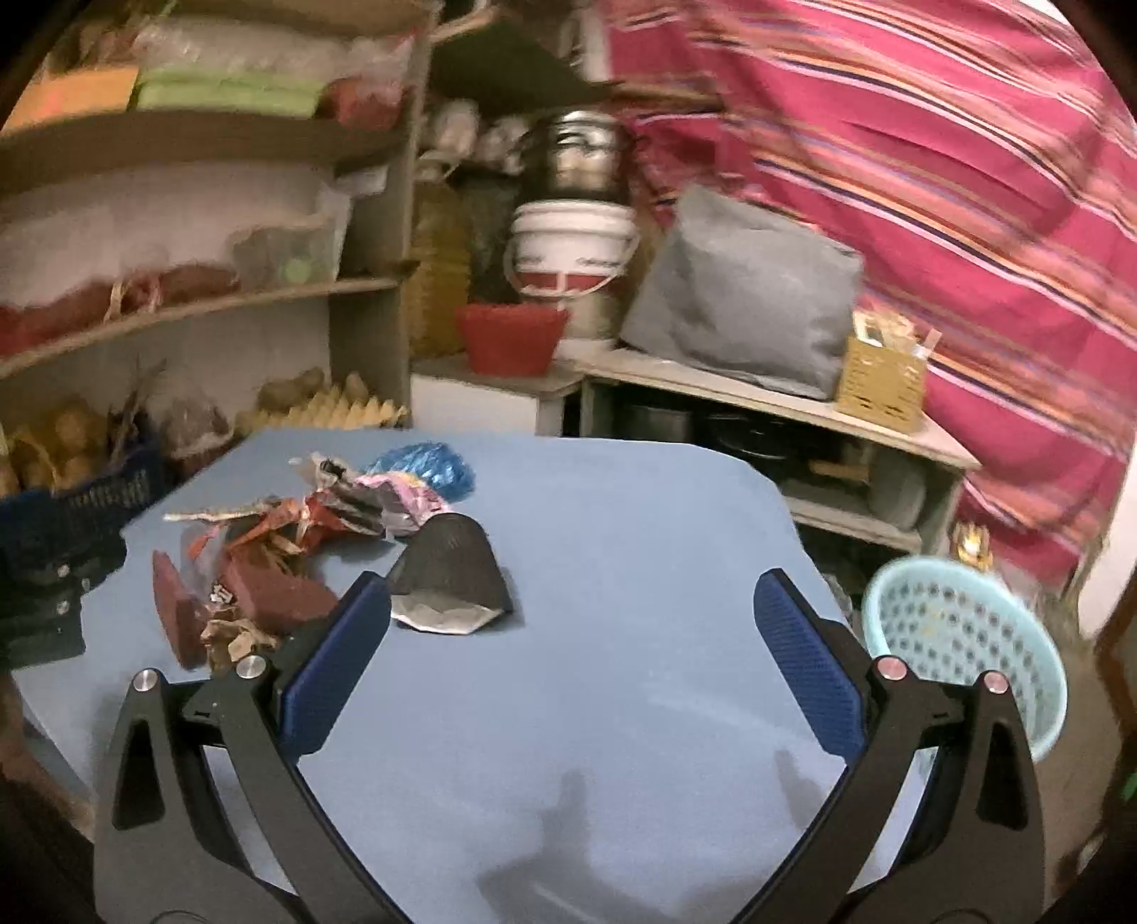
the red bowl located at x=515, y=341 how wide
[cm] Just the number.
18.1

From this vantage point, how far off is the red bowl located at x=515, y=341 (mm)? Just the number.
776

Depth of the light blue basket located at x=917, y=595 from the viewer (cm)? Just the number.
32.3

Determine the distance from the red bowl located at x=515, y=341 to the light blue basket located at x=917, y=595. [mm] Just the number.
727

